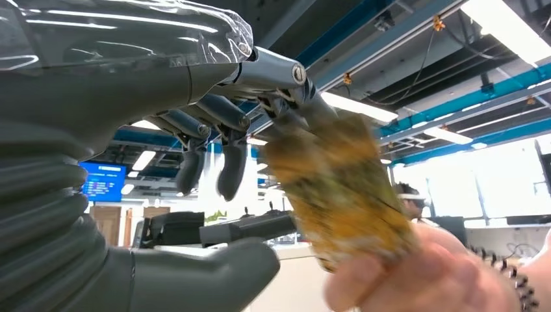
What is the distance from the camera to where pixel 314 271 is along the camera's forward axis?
17.41 inches

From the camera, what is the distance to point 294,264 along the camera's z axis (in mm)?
426

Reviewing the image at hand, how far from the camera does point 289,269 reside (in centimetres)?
42.0

